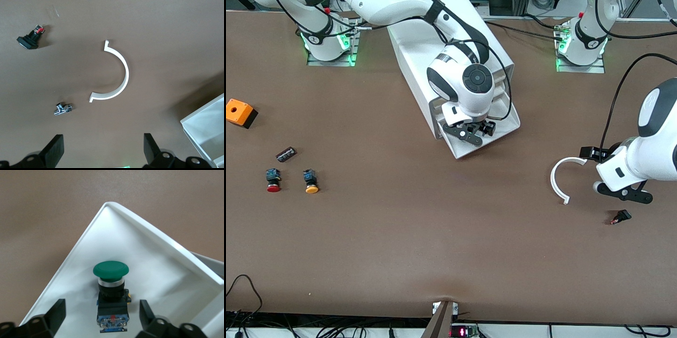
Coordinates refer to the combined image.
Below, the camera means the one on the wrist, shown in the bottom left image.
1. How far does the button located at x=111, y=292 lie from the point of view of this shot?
Somewhere near 15.3 centimeters.
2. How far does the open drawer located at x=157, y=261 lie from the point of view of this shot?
Somewhere near 17.4 centimeters.
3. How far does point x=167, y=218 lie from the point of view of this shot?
Somewhere near 23.5 centimeters.
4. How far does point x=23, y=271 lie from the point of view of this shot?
Somewhere near 24.7 centimeters.
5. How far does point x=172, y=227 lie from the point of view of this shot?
Somewhere near 23.9 centimeters.
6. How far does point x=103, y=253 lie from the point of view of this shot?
Somewhere near 17.0 centimeters.
